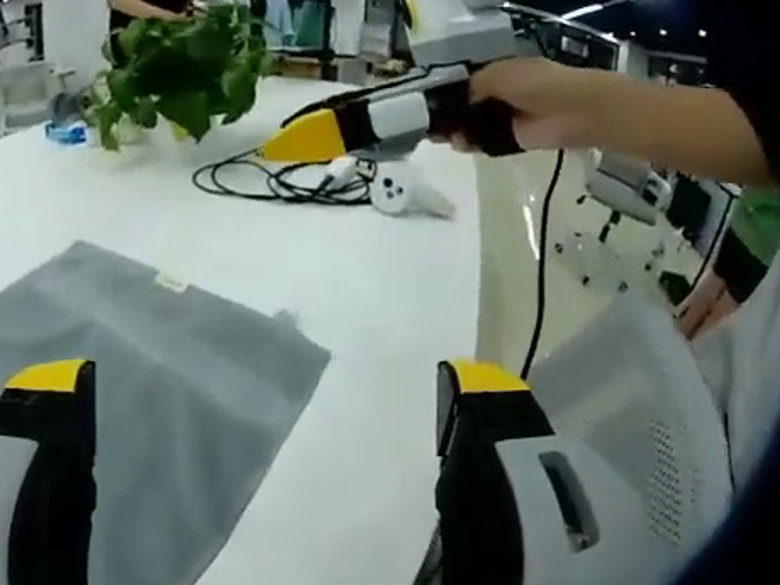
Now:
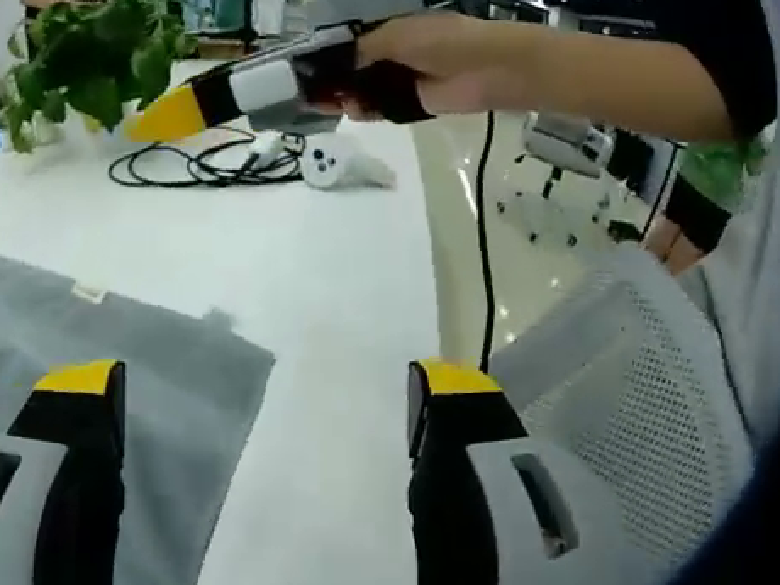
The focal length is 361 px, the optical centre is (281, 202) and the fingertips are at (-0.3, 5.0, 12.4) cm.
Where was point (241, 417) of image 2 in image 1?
[295, 403]
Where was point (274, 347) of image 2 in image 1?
[331, 347]
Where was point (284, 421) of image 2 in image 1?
[330, 410]
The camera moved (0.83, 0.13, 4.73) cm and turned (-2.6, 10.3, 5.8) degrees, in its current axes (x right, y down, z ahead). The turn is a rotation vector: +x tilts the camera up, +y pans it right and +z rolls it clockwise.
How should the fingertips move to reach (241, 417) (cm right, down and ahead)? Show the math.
In image 1: (295, 403)
Lens distortion: too large to triangulate
Estimated depth ≈ 20.7 cm
Right of the camera ≈ -2.7 cm
Down from the camera ≈ 14.2 cm
From the fingertips = (right, down, depth) − fingertips = (-2.7, 14.2, 20.7) − (-0.3, 5.0, 12.4) = (-2.4, 9.2, 8.3) cm
Would closing now pinch that exact spot? no
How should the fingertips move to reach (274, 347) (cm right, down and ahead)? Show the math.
In image 1: (331, 347)
Lens distortion: too large to triangulate
Estimated depth ≈ 26.4 cm
Right of the camera ≈ -0.6 cm
Down from the camera ≈ 11.2 cm
From the fingertips = (right, down, depth) − fingertips = (-0.6, 11.2, 26.4) − (-0.3, 5.0, 12.4) = (-0.3, 6.2, 14.0) cm
Would closing now pinch that exact spot? no
